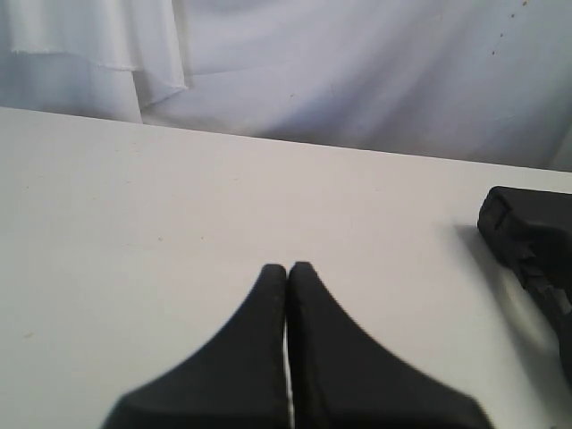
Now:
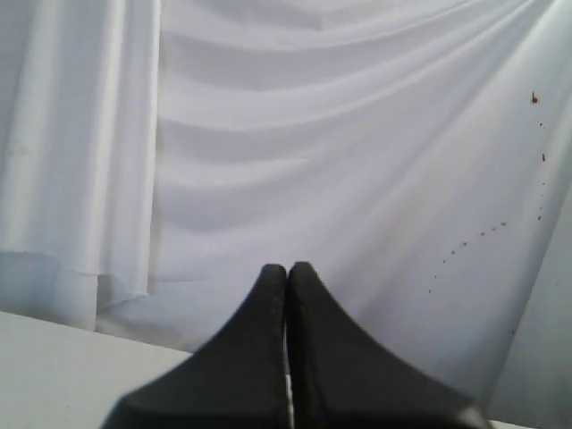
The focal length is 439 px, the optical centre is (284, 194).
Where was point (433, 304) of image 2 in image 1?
[497, 67]
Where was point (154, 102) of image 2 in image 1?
out of view
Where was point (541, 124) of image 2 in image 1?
out of view
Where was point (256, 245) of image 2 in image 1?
[293, 20]
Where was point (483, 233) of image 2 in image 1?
out of view
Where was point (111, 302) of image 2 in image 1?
[152, 100]
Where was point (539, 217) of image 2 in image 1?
out of view
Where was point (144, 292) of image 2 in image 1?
[182, 85]
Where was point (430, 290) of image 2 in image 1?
[495, 51]
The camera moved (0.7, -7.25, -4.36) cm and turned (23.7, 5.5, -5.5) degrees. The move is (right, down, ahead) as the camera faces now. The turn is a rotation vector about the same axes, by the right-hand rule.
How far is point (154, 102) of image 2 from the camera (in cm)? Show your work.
Match in image 1: out of view, so can't triangulate
Estimated depth: about 80.6 cm
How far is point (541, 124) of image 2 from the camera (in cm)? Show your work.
Match in image 1: out of view, so can't triangulate
Estimated depth: about 85.9 cm
